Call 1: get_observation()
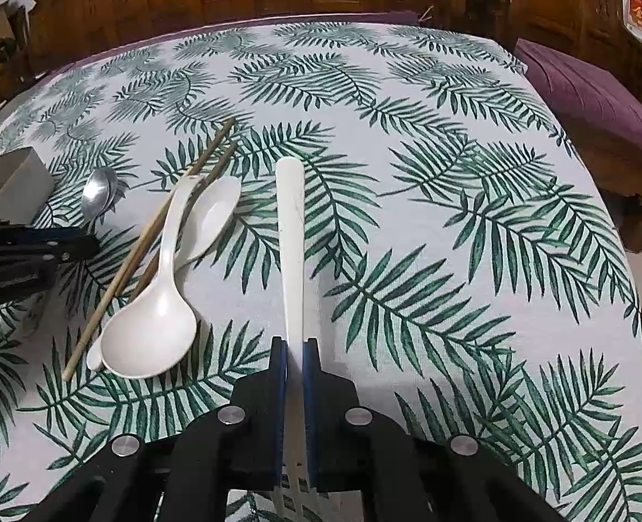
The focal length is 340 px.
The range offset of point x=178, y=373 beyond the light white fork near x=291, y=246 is 0.028 m.
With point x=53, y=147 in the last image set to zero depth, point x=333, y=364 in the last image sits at -0.183 m.
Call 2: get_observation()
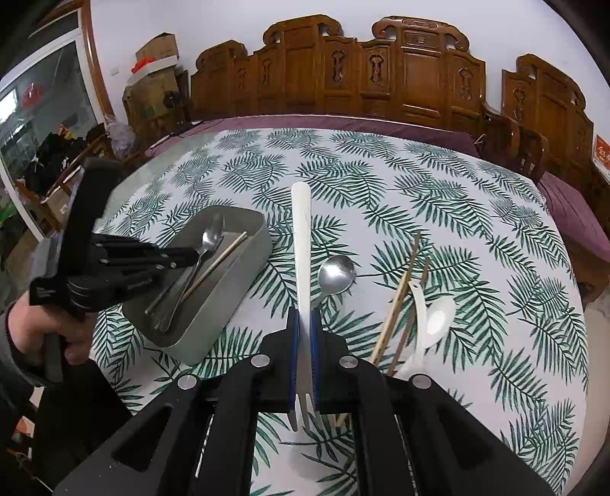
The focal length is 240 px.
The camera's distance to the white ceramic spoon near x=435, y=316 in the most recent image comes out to 0.217 m.
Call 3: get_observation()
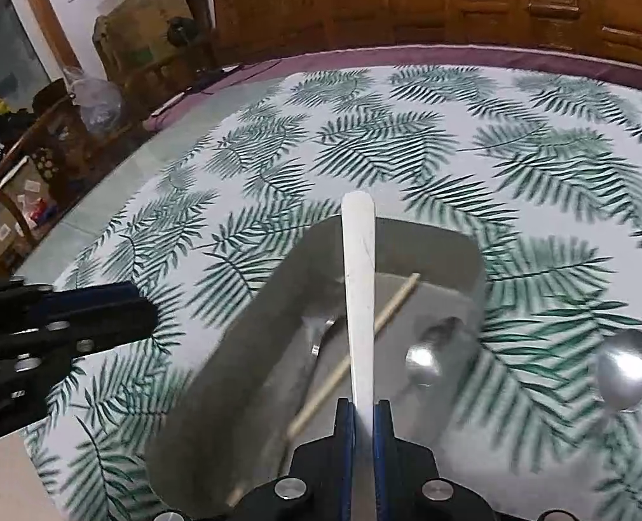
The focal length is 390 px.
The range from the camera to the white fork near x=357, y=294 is 0.134 m.
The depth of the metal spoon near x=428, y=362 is 0.210 m.
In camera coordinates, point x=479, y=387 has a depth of 0.204 m.
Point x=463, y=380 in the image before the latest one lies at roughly 0.177 m from the camera.
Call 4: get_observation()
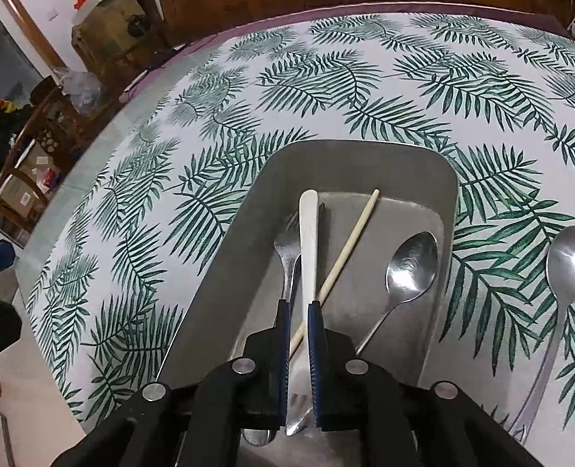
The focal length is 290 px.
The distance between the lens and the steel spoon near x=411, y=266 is 0.151 m.
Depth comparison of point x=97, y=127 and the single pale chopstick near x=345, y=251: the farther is point x=97, y=127.
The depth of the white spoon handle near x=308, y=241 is 0.179 m.
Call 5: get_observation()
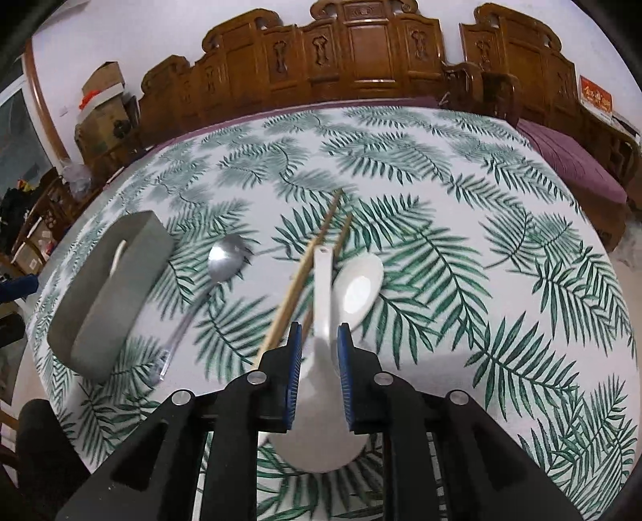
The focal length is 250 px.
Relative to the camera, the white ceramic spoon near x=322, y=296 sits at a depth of 0.165 m.
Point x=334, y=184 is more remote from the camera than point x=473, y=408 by 0.230 m.
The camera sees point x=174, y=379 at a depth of 0.163 m.
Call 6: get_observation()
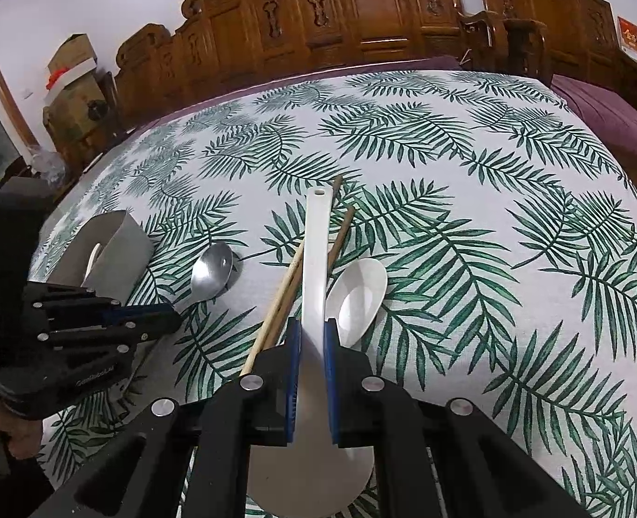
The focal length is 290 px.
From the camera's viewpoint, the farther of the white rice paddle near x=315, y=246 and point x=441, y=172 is point x=441, y=172.
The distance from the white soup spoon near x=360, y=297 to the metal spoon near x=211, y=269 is 0.129 m.
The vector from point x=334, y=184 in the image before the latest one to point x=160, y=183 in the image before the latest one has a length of 0.425 m.
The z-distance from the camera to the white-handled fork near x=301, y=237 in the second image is 0.138 m.
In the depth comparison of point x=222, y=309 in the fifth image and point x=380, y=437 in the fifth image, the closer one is point x=380, y=437 in the fifth image.
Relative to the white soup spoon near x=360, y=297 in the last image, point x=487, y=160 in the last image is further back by 0.074 m.
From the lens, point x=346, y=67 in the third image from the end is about 0.341 m away.
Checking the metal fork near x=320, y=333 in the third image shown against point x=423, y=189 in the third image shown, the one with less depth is the metal fork near x=320, y=333 in the third image shown.
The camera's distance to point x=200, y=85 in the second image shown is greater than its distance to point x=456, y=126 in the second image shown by 0.542 m.
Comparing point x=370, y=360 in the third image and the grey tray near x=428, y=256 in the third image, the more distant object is the grey tray near x=428, y=256 in the third image.
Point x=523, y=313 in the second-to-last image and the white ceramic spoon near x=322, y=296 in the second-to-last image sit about 0.159 m from each other.
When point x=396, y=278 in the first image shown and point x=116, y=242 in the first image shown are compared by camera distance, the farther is point x=116, y=242 in the first image shown.
